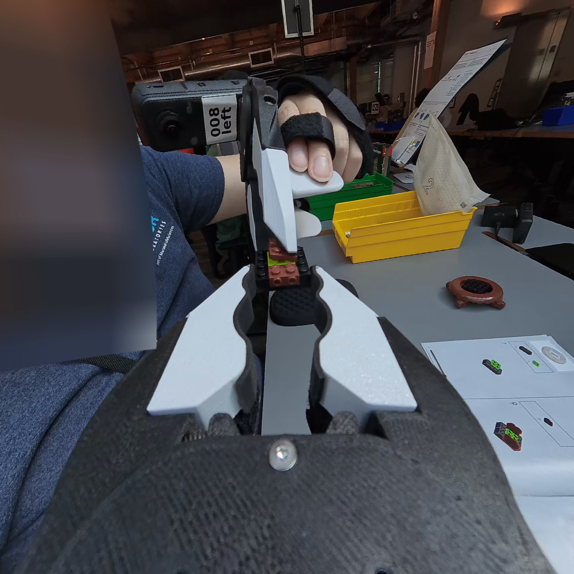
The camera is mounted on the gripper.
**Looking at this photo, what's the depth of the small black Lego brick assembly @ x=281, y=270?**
Looks like 5.2in.

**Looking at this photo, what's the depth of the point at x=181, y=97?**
Looks like 7.2in.

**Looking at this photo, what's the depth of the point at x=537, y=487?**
Looks like 8.9in.

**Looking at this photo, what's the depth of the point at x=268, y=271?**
Looks like 5.2in.

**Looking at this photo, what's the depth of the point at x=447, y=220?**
Looks like 21.7in.

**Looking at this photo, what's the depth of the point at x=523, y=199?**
Looks like 99.1in.

